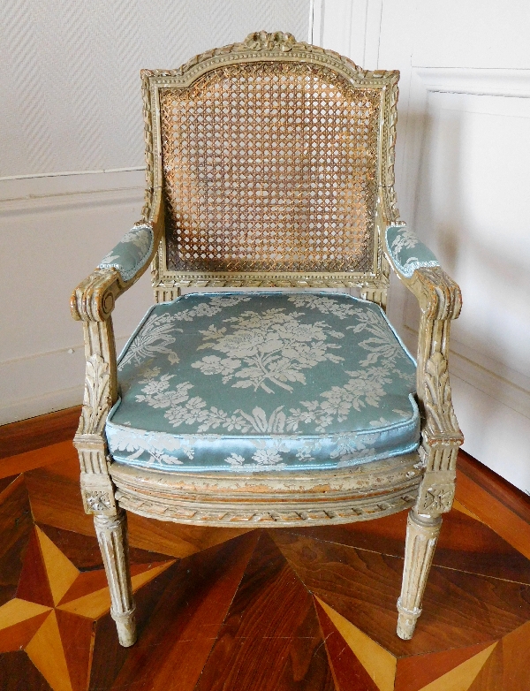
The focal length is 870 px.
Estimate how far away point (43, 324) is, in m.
2.162
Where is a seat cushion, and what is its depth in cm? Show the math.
Pixel: (262, 383)
Opposite edges: (122, 391), (413, 378)
Size in the image = √((413 - 122)² + (391 - 378)²) = 291 px
Actual size ≈ 46.1 cm
Distance from the camera = focal length × actual size / size in the image = 870 × 46.1 / 291 = 137.8 cm
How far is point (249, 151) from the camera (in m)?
1.682
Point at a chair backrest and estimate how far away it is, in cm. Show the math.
Pixel: (269, 167)
Opposite edges: (166, 297), (349, 61)
Size in the image = √((349 - 166)² + (297 - 61)²) = 299 px
Actual size ≈ 57.5 cm
Distance from the camera = focal length × actual size / size in the image = 870 × 57.5 / 299 = 167.3 cm
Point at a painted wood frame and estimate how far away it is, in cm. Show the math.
Pixel: (270, 487)
Opposite edges: (270, 522), (275, 36)
Size in the image = √((275 - 270)² + (522 - 36)²) = 486 px
Actual size ≈ 74.8 cm
Distance from the camera = focal length × actual size / size in the image = 870 × 74.8 / 486 = 133.9 cm
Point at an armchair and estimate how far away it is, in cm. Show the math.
Pixel: (257, 350)
Opposite edges: (266, 527), (270, 36)
Size in the image = √((270 - 266)² + (527 - 36)²) = 491 px
Actual size ≈ 83.3 cm
Distance from the camera = focal length × actual size / size in the image = 870 × 83.3 / 491 = 147.6 cm
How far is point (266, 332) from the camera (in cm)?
153.5
